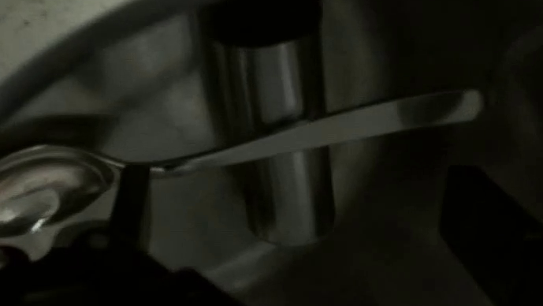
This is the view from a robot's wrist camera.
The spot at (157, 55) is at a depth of 0.18 meters.
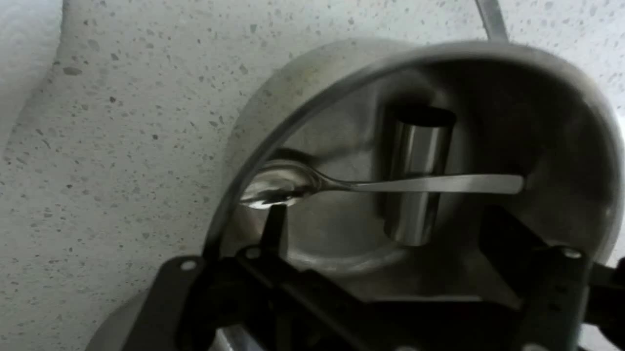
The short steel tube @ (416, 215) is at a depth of 0.21 meters.
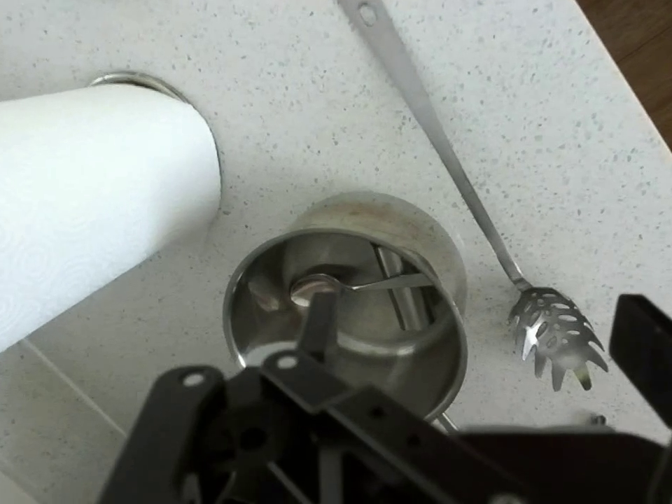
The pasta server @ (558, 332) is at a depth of 0.37 meters.
